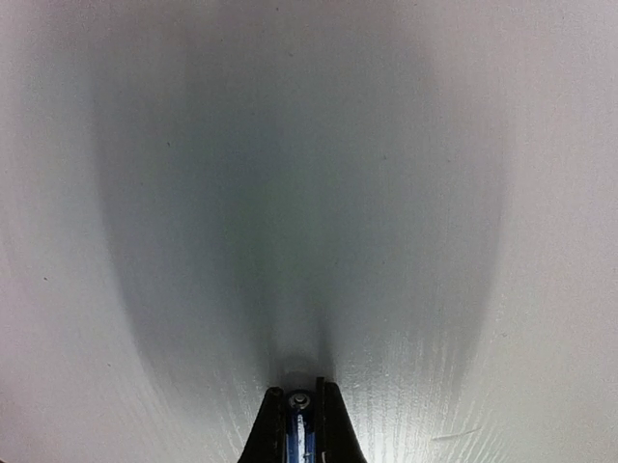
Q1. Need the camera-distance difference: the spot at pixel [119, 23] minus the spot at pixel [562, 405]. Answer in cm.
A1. -2.9cm

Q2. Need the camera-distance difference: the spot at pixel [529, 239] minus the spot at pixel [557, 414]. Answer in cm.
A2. -2.1cm

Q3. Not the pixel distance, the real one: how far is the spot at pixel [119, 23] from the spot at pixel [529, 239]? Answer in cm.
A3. 11.9cm

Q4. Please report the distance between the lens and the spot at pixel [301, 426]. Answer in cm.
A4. 9.0cm

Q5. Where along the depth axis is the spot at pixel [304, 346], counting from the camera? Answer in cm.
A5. 8.7cm

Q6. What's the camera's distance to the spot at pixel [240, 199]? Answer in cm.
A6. 7.5cm

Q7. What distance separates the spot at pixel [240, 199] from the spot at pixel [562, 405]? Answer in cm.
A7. 14.3cm

